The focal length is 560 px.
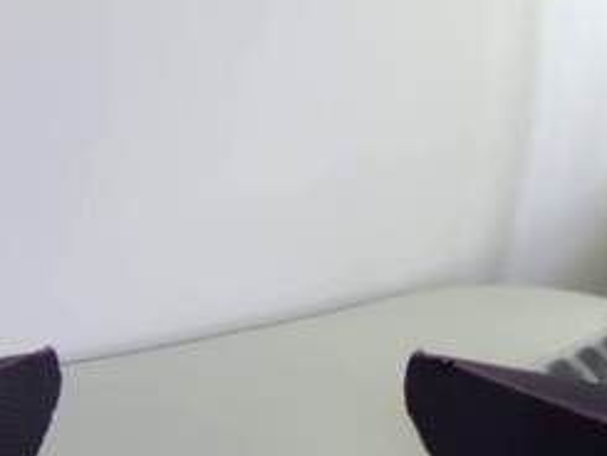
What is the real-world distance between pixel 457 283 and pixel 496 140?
0.898 feet

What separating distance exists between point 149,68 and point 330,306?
46.6 cm

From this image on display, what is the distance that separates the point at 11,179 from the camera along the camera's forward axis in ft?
1.895

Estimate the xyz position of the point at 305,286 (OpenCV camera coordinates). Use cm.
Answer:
(0.4, 8.8, 84.6)

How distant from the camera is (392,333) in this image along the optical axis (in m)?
0.817

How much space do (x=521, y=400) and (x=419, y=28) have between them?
0.782 m

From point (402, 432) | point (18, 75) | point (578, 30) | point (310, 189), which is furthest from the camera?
point (578, 30)

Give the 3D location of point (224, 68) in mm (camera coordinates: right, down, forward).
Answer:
(-93, -194, 658)

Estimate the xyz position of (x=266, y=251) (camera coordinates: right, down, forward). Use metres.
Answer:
(-0.052, 0.033, 0.787)

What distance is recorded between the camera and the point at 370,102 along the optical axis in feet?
2.558

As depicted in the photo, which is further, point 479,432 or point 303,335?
point 303,335

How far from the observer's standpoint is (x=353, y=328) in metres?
0.824

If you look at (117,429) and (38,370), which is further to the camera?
(117,429)

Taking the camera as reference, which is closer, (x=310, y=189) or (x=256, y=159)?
(x=256, y=159)

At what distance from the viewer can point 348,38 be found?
2.380ft

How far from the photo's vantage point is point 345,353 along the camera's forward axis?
76.4 cm

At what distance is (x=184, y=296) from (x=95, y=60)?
33.7 cm

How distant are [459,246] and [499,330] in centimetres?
20.2

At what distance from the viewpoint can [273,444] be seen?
58.8 centimetres

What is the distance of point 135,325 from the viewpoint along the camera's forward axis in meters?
0.727

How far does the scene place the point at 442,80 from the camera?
2.723 ft

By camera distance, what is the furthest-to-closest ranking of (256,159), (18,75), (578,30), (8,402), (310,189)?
1. (578,30)
2. (310,189)
3. (256,159)
4. (18,75)
5. (8,402)

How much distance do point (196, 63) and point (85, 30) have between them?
0.139 meters
